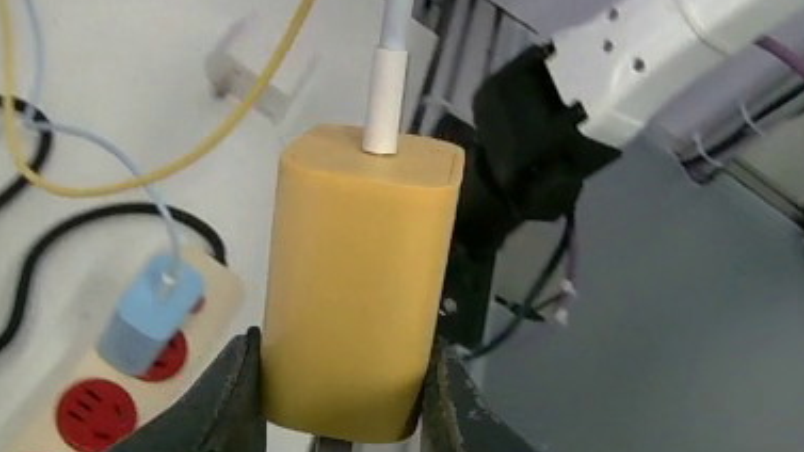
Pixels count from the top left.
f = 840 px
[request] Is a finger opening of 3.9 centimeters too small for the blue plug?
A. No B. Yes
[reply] A.
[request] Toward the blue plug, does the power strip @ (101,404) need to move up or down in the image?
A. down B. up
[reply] B.
